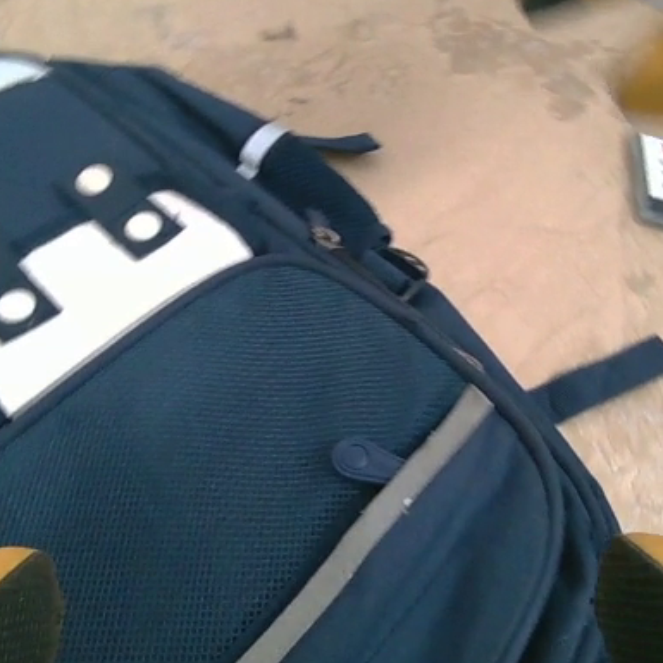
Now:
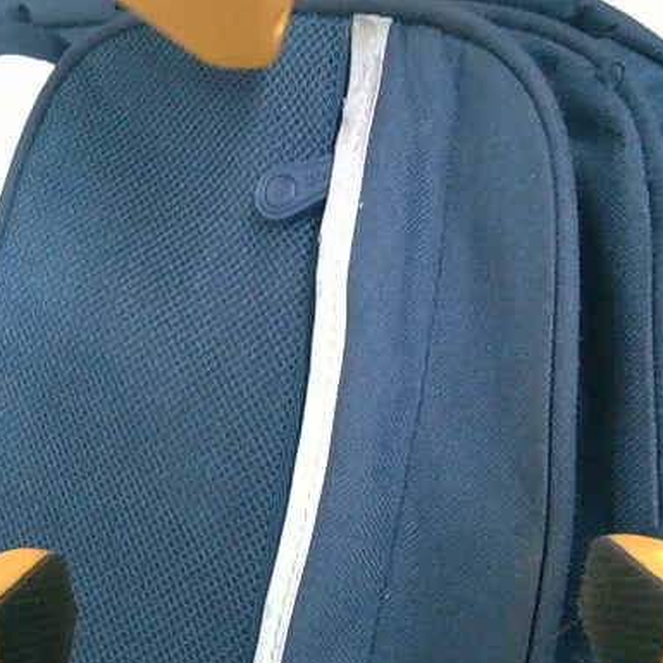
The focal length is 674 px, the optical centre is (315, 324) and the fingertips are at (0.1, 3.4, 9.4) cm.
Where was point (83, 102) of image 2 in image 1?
[260, 294]
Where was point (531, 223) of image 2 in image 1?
[504, 604]
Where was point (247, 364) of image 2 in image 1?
[253, 555]
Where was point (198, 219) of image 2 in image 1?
[284, 430]
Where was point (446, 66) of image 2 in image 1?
[508, 459]
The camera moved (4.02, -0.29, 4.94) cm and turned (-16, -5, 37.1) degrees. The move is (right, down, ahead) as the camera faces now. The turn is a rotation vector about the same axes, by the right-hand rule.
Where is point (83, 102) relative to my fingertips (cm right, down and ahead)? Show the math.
Same point in image 1: (260, 294)
Lens distortion: small
Without the rotation = (260, 294) rotated by (16, 5, -37.1) degrees = (246, 135)
Shift in x = 246 - 83 = 163 px
Pixels from centre = 246 - 315 = -69 px
Depth = (focal length * move right - pixels from centre * move ahead) / shift = (674 * 4.02 - (-69) * 4.94) / 163 = (2709.48 - (-340.86)) / 163 = 3050.34 / 163 = 18.7 cm
Right of the camera = (x - centre x) * depth / focal length = (83 - 315) * 18.7 / 674 = -6.4 cm
Down from the camera = (y - centre y) * depth / focal length = (102 - 324) * 18.7 / 674 = -6.2 cm
From the fingertips = (right, down, depth) - fingertips = (-6.4, -6.2, 18.7) - (0.1, 3.4, 9.4) = (-6.5, -9.6, 9.3) cm
Would the fingertips close on that exact spot? no
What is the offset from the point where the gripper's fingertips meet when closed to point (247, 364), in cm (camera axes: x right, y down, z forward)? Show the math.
Same point in image 1: (253, 555)
Lens distortion: small
Without the rotation = (253, 555) rotated by (16, 5, -37.1) degrees = (397, 344)
Shift in x = 397 - 247 = 150 px
Pixels from centre = 397 - 315 = 82 px
Depth = (focal length * move right - pixels from centre * move ahead) / shift = (674 * 4.02 - 82 * 4.94) / 150 = (2709.48 - 405.08) / 150 = 2304.4 / 150 = 15.4 cm
Right of the camera = (x - centre x) * depth / focal length = (247 - 315) * 15.4 / 674 = -1.6 cm
Down from the camera = (y - centre y) * depth / focal length = (364 - 324) * 15.4 / 674 = 0.9 cm
From the fingertips = (right, down, depth) - fingertips = (-1.6, 0.9, 15.4) - (0.1, 3.4, 9.4) = (-1.7, -2.5, 6.0) cm
Would the fingertips close on that exact spot? no
